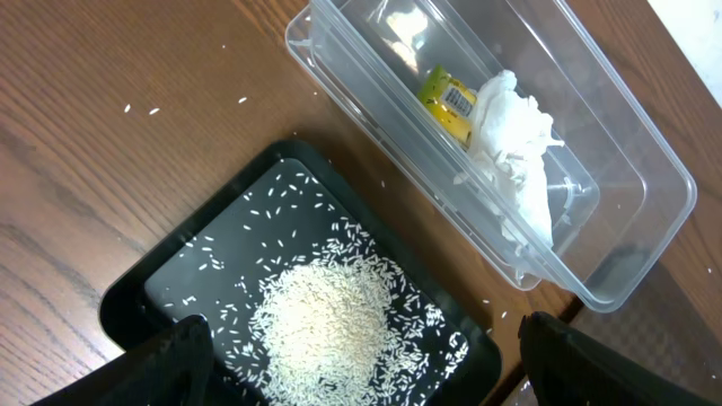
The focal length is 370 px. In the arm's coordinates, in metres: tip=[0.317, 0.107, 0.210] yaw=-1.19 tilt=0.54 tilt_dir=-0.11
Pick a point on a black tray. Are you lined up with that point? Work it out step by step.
Black tray: pixel (143, 303)
Going straight down, the gripper lands at: (290, 247)
Offset right in the image ≈ -0.109 m
Offset up in the image ≈ -0.041 m
Image right, in the arm's axes = (cos(yaw), sin(yaw)) = (cos(-1.19), sin(-1.19)) = (0.372, -0.928)
Image up, in the arm's axes = (-sin(yaw), cos(yaw)) = (0.928, 0.372)
Move = offset right × image right + offset up × image up = -0.109 × (0.372, -0.928) + (-0.041) × (0.928, 0.372) = (-0.079, 0.086) m
New position = tip + move = (0.317, 0.107) + (-0.079, 0.086) = (0.238, 0.193) m
Distance to move = √((-0.079)² + 0.086²) = 0.117 m
Lined up (within 0.02 m)? 0.117 ≥ 0.02, so no
